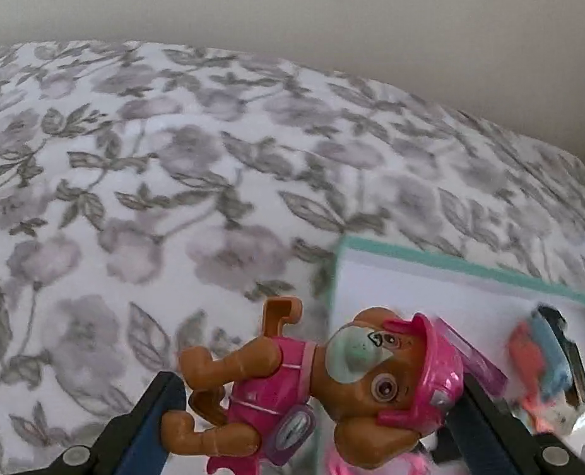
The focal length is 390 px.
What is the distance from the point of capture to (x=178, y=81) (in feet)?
1.325

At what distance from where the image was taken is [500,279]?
0.298 meters

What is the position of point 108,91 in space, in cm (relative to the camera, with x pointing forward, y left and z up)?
(38.1, 20.7, 16.8)

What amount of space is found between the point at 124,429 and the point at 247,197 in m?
0.258

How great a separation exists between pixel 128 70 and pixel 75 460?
0.449 m

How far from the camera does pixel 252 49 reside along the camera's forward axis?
48.4cm

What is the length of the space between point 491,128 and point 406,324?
1.567ft

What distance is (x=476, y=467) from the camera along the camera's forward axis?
2.98 inches

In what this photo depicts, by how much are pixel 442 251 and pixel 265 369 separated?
27.4cm

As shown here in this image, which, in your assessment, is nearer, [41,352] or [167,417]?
[167,417]

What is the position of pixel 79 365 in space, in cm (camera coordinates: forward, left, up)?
(22.3, 14.5, -8.2)

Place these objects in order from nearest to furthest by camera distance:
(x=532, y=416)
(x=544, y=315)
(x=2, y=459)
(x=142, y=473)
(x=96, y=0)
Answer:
(x=142, y=473) < (x=2, y=459) < (x=532, y=416) < (x=544, y=315) < (x=96, y=0)

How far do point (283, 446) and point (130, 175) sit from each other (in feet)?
0.945

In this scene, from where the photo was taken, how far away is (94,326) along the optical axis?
0.789ft

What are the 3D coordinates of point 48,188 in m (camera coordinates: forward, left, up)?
(0.296, 0.217, 0.048)

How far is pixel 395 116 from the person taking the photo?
1.413 ft

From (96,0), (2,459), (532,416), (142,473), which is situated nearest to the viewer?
(142,473)

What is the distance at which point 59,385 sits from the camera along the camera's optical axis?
0.212m

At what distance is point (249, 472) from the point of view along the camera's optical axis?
3.70 inches

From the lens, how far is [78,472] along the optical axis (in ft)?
0.201

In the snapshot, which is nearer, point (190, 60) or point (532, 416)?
point (532, 416)

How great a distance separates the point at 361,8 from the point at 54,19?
44.4 centimetres

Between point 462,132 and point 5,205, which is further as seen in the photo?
point 462,132
